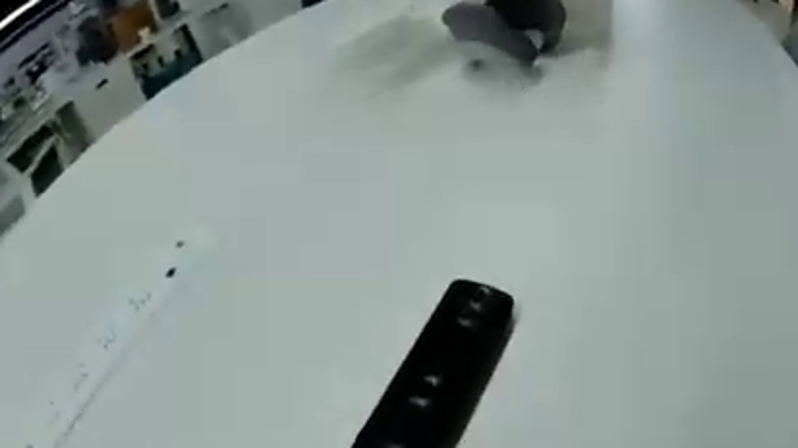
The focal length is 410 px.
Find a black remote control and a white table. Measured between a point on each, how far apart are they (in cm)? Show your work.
Black remote control: at (414, 418), depth ~ 18.2 cm
White table: at (661, 238), depth ~ 22.5 cm
Gap across the image ~ 19.1 cm
Depth gap = 22.5 - 18.2 = 4.3 cm
Total distance = sqrt(gap across the image**2 + depth gap**2) = sqrt(19.1**2 + 4.3**2) = 19.6 cm
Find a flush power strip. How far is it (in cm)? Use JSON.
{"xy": [113, 352], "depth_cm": 26.5}
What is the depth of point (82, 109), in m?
1.549
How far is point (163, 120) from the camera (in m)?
0.559
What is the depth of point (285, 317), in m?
0.249
